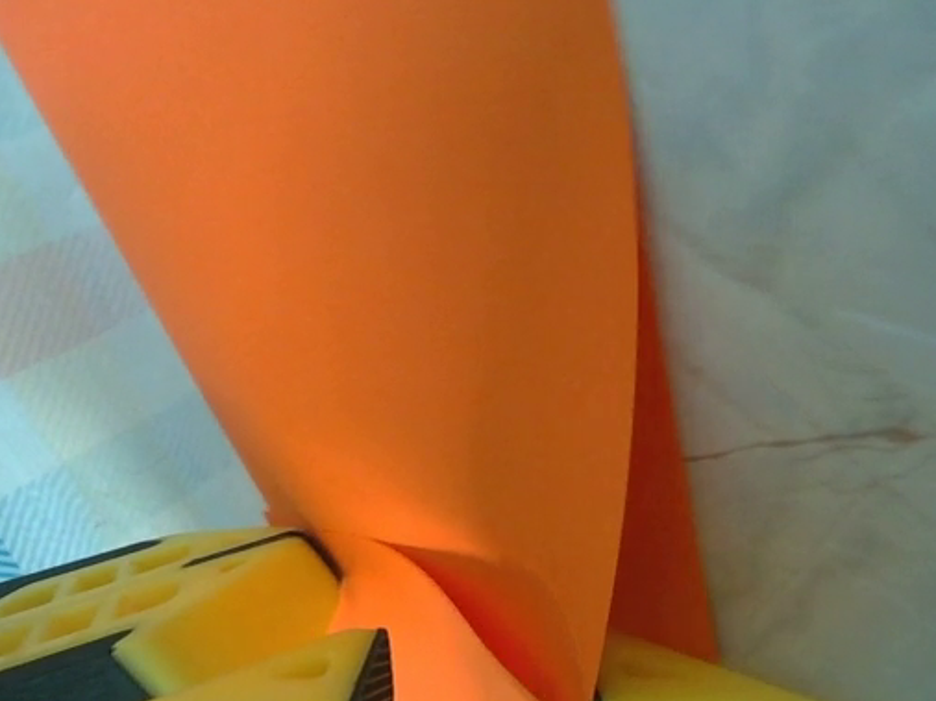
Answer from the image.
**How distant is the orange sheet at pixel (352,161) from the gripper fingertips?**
6.3 centimetres

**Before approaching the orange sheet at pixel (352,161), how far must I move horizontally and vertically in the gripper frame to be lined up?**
left: 1.4 centimetres and up: 6.0 centimetres

